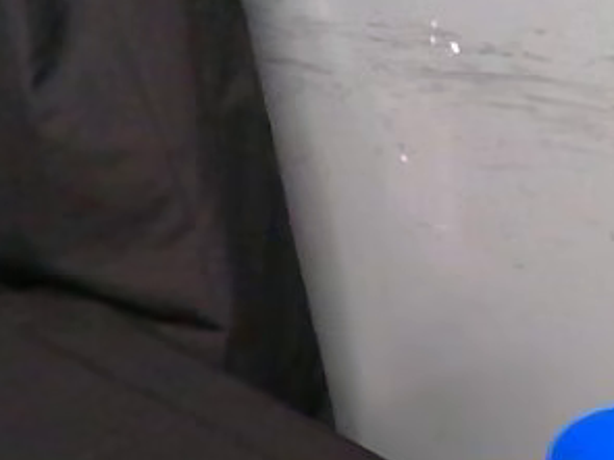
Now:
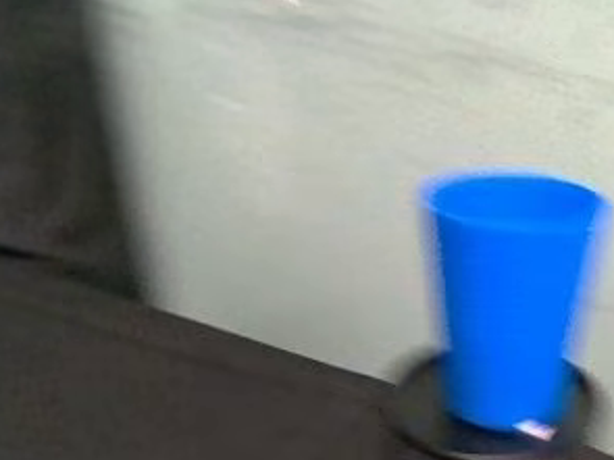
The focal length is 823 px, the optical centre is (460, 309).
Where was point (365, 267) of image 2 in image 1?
[546, 335]
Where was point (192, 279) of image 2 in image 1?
[375, 330]
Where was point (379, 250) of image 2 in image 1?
[561, 319]
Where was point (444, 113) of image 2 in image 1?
out of view
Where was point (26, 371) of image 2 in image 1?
out of view
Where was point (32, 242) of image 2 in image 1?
[213, 308]
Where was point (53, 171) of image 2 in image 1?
[230, 240]
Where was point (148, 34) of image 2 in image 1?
[328, 86]
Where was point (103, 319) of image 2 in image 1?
[252, 426]
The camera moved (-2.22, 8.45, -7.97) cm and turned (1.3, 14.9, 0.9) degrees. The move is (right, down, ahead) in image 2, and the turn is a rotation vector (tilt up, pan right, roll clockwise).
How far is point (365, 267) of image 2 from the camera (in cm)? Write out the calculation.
Match in image 1: (546, 335)
Lens distortion: small
With the camera's turn undone = (546, 335) rotated by (-1.3, -14.9, -0.9) degrees = (331, 354)
Disparity in y = 354 - 267 = 87 px
Pixels from centre = 354 - 309 = 45 px
Depth = (focal length · move down - pixels from centre · move ahead) / disparity = (823 · 8.45 - 45 · (-7.97)) / 87 = (6954.35 - (-358.65)) / 87 = 7313 / 87 = 84.1 cm
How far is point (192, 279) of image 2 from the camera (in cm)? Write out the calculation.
Match in image 1: (375, 330)
Lens distortion: small
With the camera's turn undone = (375, 330) rotated by (-1.3, -14.9, -0.9) degrees = (148, 354)
Disparity in y = 354 - 279 = 75 px
Pixels from centre = 354 - 309 = 45 px
Depth = (focal length · move down - pixels from centre · move ahead) / disparity = (823 · 8.45 - 45 · (-7.97)) / 75 = (6954.35 - (-358.65)) / 75 = 7313 / 75 = 97.5 cm
